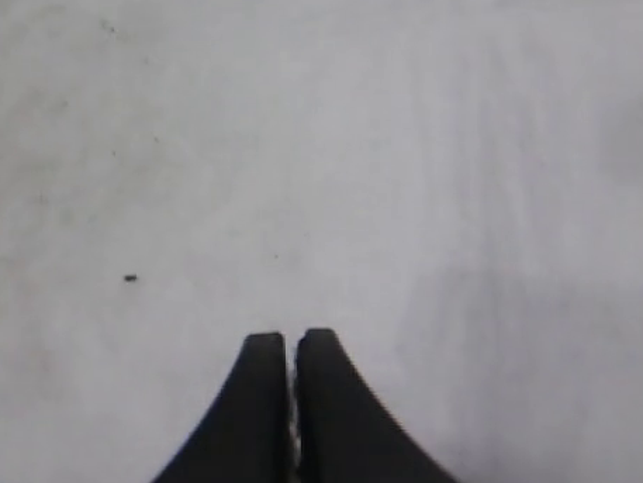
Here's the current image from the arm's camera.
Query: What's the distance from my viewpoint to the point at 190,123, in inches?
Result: Approximately 8.9 in
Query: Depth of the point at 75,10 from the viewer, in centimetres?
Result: Approximately 25.9 cm
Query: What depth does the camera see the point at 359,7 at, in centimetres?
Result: Approximately 22.5 cm
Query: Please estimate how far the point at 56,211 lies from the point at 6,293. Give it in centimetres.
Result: Approximately 3.0 cm
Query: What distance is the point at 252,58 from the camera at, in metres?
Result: Approximately 0.228 m
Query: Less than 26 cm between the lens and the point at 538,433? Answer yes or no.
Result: Yes
